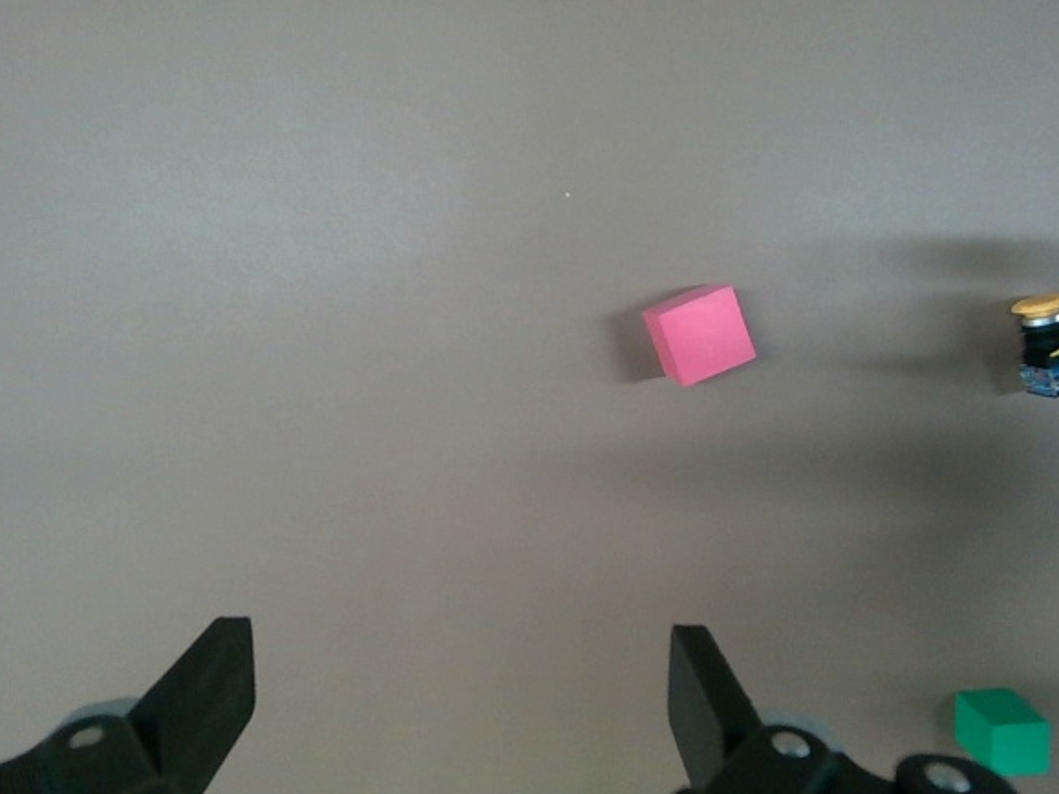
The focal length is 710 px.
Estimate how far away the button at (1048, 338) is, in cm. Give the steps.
Actual size: about 8.1 cm
Opposite edges: (1044, 297), (1055, 395)
Apparent size = sqrt((1055 - 1044)^2 + (395 - 297)^2) = 99 px
Depth = focal length * actual size / apparent size = 710 * 8.1 / 99 = 58.1 cm
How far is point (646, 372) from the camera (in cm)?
59.6
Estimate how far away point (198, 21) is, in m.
0.55
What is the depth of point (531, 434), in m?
0.60
